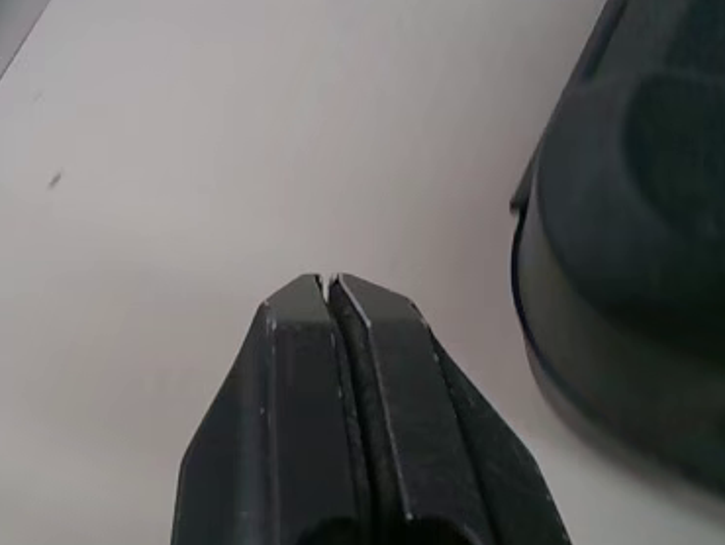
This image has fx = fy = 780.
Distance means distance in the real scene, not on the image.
From the spot at pixel (304, 357) to the spot at pixel (471, 481) it is 1.9 centimeters.
Of the spot at pixel (61, 51) and the spot at pixel (318, 361), the shallower in depth is the spot at pixel (318, 361).
The spot at pixel (379, 447) lies at a distance from the spot at pixel (69, 197) of about 12.5 centimeters.
